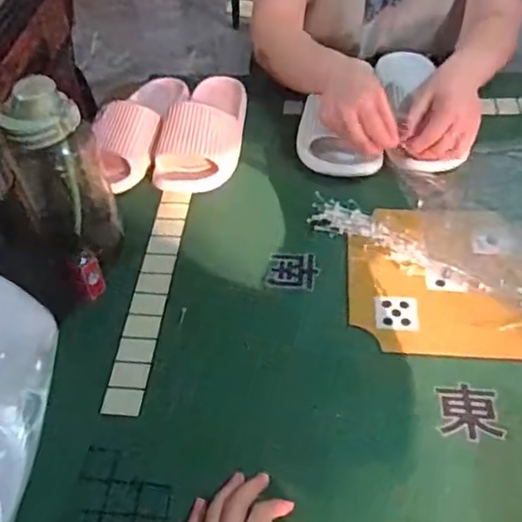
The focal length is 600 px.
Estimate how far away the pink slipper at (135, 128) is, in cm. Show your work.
Edges: (178, 78), (115, 195)
Physical size across the line of sight ≈ 19.2 cm
Apparent size = sqrt((178 - 115)^2 + (195 - 78)^2) = 133 px
Distance from the camera = focal length * physical size / apparent size = 600 * 19.2 / 133 = 86.6 cm
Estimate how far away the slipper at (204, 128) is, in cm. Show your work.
Edges: (207, 77), (207, 192)
Physical size across the line of sight ≈ 16.5 cm
Apparent size = 192 - 77 = 115 px
Distance from the camera = focal length * physical size / apparent size = 600 * 16.5 / 115 = 86.1 cm
